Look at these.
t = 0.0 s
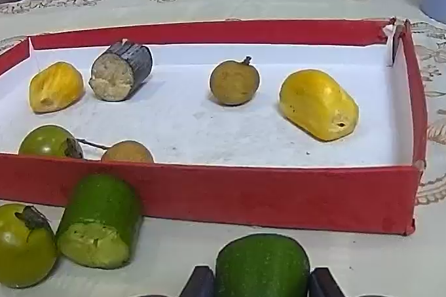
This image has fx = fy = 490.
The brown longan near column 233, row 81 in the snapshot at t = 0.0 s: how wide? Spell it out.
three centimetres
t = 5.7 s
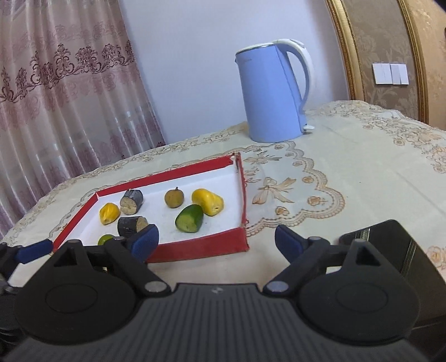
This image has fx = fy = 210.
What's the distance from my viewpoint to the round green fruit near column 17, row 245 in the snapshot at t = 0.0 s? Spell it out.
eighteen centimetres
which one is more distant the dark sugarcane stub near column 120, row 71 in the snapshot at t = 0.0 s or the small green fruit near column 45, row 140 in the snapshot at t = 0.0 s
the dark sugarcane stub
